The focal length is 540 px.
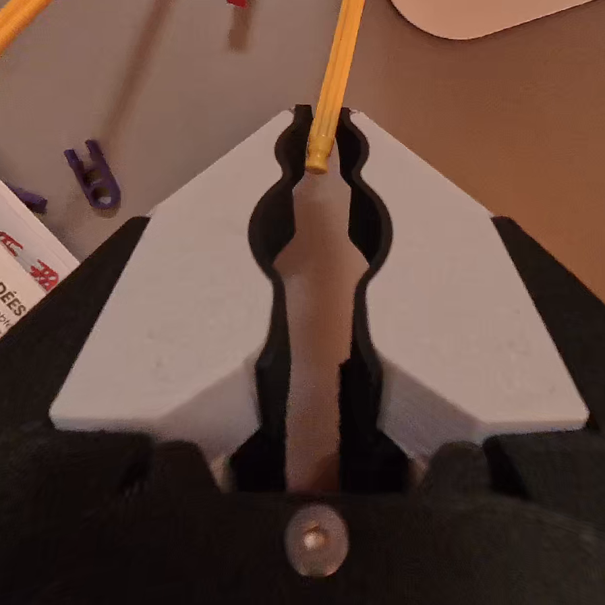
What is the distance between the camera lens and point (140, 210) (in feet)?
0.625

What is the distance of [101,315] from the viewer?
80 millimetres

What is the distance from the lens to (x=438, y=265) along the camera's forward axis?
8.5 cm

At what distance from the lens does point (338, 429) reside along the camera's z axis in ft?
0.727

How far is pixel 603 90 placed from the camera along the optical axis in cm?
18.9

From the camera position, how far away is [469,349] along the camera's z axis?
7.5 cm

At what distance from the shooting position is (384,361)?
0.243 feet

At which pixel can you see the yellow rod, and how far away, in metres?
(345, 36), 0.127 metres
